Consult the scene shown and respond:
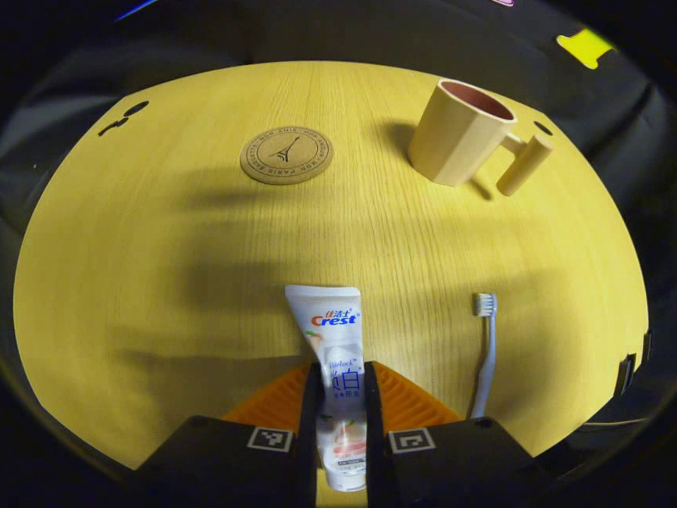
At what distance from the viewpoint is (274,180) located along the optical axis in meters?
0.210

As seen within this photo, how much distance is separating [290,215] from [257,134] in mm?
130

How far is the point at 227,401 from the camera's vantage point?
13.4 cm

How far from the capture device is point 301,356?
156 millimetres

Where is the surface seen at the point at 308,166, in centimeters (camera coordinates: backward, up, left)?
(-22.1, 9.3, 2.9)

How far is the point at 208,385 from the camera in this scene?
0.450ft

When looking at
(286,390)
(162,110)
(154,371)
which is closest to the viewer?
(286,390)

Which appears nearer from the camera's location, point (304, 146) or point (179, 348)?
point (179, 348)

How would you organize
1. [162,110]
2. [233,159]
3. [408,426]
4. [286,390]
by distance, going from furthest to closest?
[162,110], [233,159], [286,390], [408,426]

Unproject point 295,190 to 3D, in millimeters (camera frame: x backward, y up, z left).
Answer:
(-210, 63, 38)

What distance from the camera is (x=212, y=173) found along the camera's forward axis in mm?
209

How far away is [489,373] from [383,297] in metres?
0.118

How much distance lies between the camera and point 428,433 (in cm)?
6.1

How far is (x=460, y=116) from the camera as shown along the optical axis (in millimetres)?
155

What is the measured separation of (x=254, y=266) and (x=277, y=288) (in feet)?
0.084

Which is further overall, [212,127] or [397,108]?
[397,108]

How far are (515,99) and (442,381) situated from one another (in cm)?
71.5

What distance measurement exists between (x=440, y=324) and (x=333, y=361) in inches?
3.83

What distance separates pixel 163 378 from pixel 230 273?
0.113 meters

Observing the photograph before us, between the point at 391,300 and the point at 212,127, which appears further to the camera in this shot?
the point at 212,127

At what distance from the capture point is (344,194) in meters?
0.214

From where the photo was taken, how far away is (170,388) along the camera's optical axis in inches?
5.13

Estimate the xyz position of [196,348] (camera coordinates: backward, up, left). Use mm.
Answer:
(-147, -77, 103)
